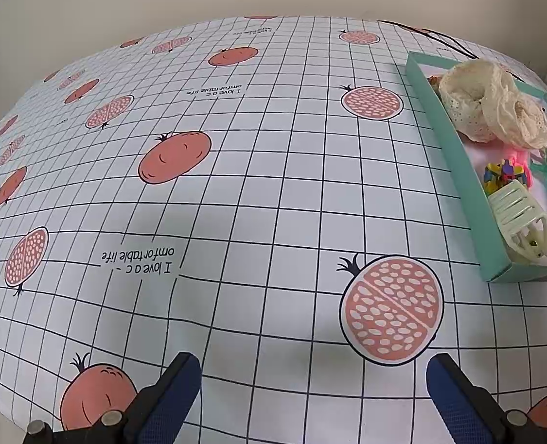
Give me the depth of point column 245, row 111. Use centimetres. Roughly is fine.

28 centimetres or so.

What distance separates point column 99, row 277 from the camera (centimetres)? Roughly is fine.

I'd say 19 centimetres.

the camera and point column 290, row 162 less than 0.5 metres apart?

yes

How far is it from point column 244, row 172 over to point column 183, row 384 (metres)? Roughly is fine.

Straight line: 0.17 metres.

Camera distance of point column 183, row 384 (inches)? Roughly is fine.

4 inches.

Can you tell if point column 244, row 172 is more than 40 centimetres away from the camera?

no

